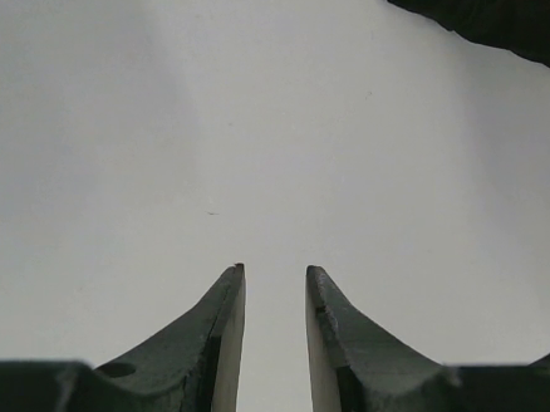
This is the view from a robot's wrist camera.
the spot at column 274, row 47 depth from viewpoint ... 28.1 cm
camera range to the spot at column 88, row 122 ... 25.6 cm
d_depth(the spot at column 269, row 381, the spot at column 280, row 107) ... 4.9 cm
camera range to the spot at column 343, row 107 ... 30.5 cm
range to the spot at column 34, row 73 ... 24.2 cm
